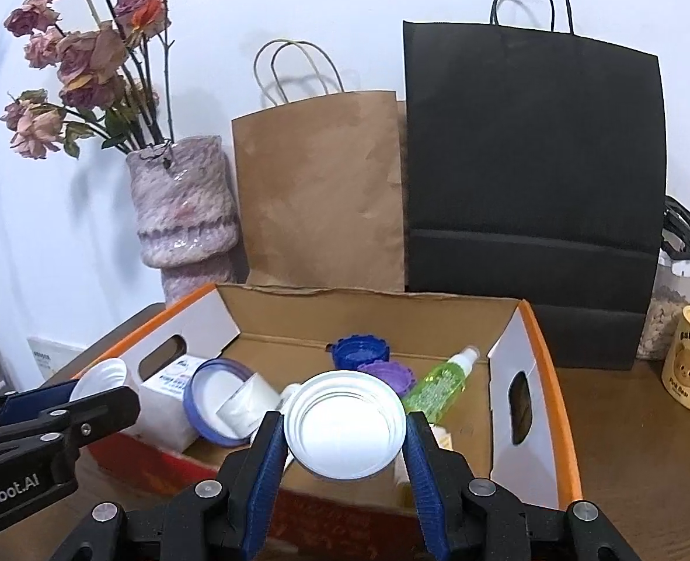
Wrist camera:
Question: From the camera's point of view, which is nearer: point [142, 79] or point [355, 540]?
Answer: point [355, 540]

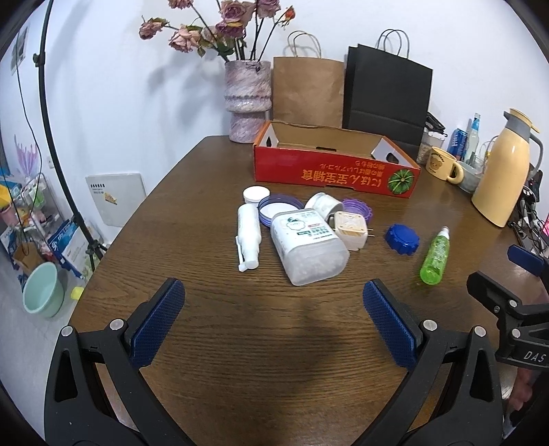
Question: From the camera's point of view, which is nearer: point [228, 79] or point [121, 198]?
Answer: point [228, 79]

